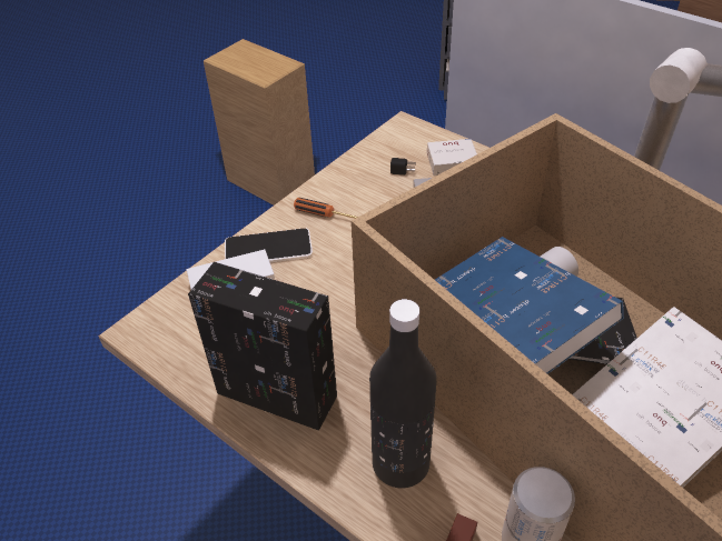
The book at pixel (679, 394) — depth?
(1) 92.4 cm
(2) 50.1 cm
(3) 314.6 cm
(4) 170.5 cm
Answer: 1
How far off is the charger at pixel (401, 166) from whoever took this picture?
(1) 84.2 cm
(2) 52.6 cm
(3) 134.9 cm
Answer: 3
What is the distance between the camera and the bottle at pixel (402, 402)?
(1) 161.1 cm
(2) 77.9 cm
Answer: 2
Let me know the depth of the spot at pixel (397, 253).
(1) 186.6 cm
(2) 90.0 cm
Answer: 2
Next: depth of the spot at pixel (565, 63) minus depth of the spot at pixel (266, 403).
(1) 20.8 cm
(2) 98.3 cm
(3) 45.2 cm
(4) 9.5 cm
Answer: 3
So how far away from us is the spot at pixel (653, 124) in this picture?
(1) 105.0 cm
(2) 219.7 cm
(3) 24.0 cm
(4) 50.2 cm
Answer: 1
So which is further, the spot at pixel (595, 272) or the spot at pixel (264, 287)?
(1) the spot at pixel (595, 272)
(2) the spot at pixel (264, 287)
Answer: 1
